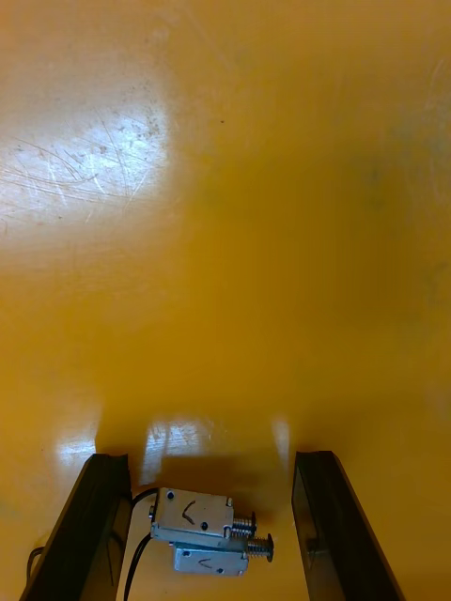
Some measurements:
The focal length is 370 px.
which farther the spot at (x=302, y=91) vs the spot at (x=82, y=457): the spot at (x=82, y=457)
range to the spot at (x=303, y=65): 7.5 centimetres
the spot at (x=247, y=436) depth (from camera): 10.1 centimetres
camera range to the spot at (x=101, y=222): 8.4 centimetres
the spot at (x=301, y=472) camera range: 9.1 centimetres
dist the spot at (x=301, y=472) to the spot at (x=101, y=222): 7.7 centimetres
